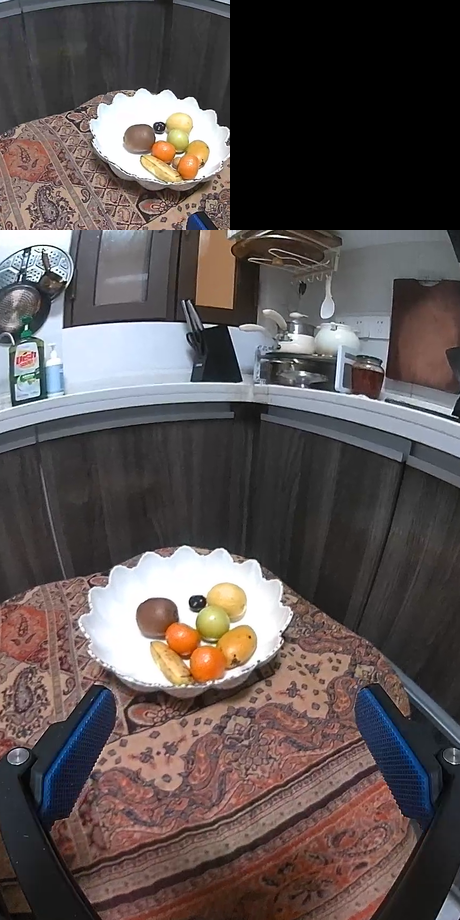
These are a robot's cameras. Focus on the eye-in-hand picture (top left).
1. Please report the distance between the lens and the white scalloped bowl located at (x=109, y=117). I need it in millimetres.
Its depth is about 497 millimetres.
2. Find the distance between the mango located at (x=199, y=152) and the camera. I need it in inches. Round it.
16 inches from the camera.
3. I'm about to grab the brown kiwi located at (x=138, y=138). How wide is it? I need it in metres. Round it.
I'd put it at 0.06 metres.
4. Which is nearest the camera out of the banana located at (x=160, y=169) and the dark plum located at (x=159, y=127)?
Closer: the banana
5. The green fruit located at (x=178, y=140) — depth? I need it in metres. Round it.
Looks like 0.44 metres.
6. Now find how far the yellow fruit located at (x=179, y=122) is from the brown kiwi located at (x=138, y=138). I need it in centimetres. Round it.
I get 10 centimetres.
